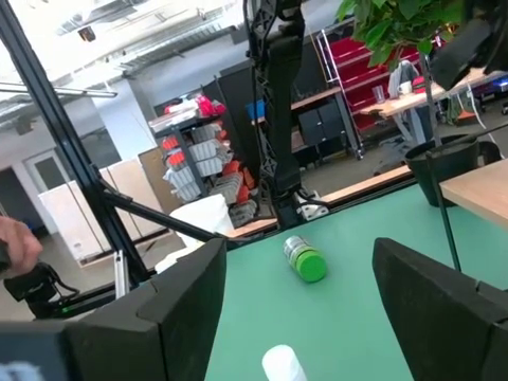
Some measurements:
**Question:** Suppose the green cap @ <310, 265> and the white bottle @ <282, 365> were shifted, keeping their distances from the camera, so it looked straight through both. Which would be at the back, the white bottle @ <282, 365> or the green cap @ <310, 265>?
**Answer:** the green cap

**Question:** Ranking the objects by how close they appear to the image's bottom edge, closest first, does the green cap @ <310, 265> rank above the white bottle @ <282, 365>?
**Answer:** no

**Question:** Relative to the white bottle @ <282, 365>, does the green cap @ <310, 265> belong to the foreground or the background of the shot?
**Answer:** the background

